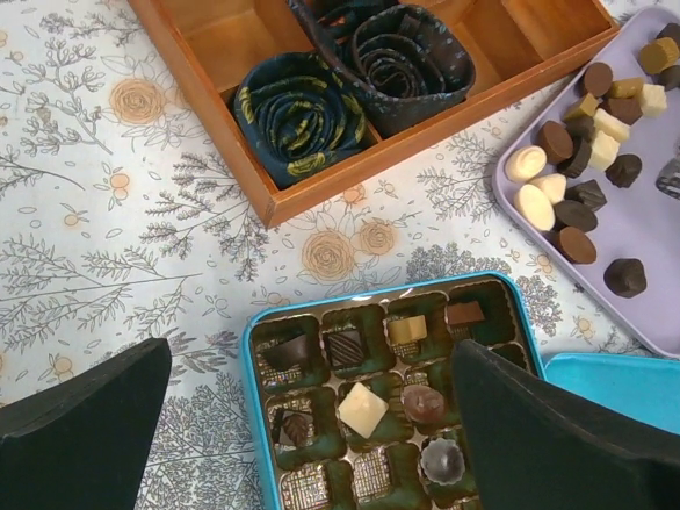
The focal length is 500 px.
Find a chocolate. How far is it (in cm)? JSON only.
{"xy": [624, 278], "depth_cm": 39.4}
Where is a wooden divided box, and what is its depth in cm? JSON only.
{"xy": [529, 40], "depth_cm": 39.5}
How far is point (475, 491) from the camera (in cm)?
32.0
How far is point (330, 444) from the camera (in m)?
0.315
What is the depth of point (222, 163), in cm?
36.7
